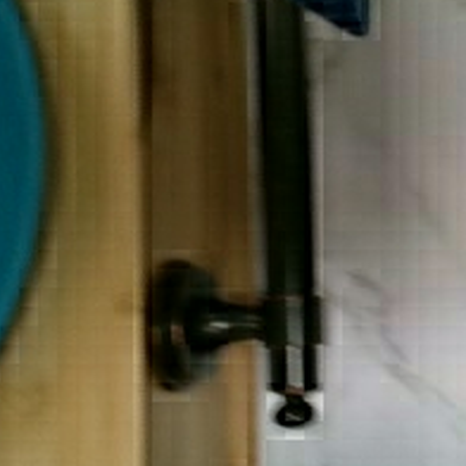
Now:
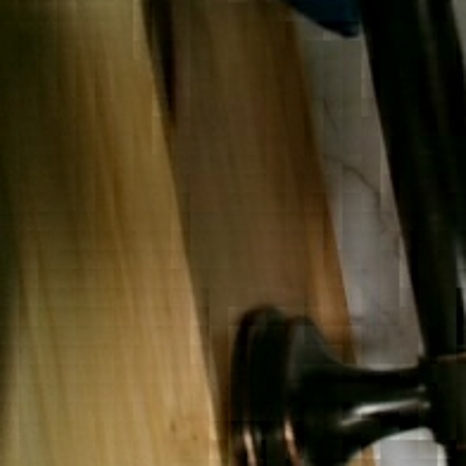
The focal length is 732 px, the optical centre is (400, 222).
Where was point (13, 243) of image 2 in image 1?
[54, 198]
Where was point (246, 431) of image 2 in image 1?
[155, 316]
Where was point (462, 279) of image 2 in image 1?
[290, 258]
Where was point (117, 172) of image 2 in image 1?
[110, 171]
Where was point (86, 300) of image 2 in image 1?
[85, 231]
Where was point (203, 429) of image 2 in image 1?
[129, 300]
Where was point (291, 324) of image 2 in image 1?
[197, 271]
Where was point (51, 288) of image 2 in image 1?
[69, 223]
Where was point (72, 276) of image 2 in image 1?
[80, 218]
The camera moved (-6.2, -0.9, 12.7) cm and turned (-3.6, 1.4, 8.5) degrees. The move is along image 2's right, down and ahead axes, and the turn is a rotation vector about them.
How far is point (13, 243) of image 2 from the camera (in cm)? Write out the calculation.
In image 1: (54, 198)
Lens distortion: small
Without the rotation = (54, 198) rotated by (3.6, -1.4, -8.5) degrees = (28, 205)
Disparity in y = 205 - 243 = -38 px
Pixels from centre = 205 - 222 = -17 px
Depth = (focal length * move down - pixels from centre * move ahead) / disparity = (732 * (-0.9) - (-17) * 12.7) / (-38) = (-658.8 - (-215.9)) / (-38) = -442.9 / (-38) = 11.7 cm
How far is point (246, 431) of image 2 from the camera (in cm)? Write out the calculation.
In image 1: (155, 316)
Lens distortion: small
Without the rotation = (155, 316) rotated by (3.6, -1.4, -8.5) degrees = (150, 307)
Disparity in y = 307 - 431 = -124 px
Pixels from centre = 307 - 222 = 85 px
Depth = (focal length * move down - pixels from centre * move ahead) / disparity = (732 * (-0.9) - 85 * 12.7) / (-124) = (-658.8 - 1079.5) / (-124) = -1738.3 / (-124) = 14.0 cm
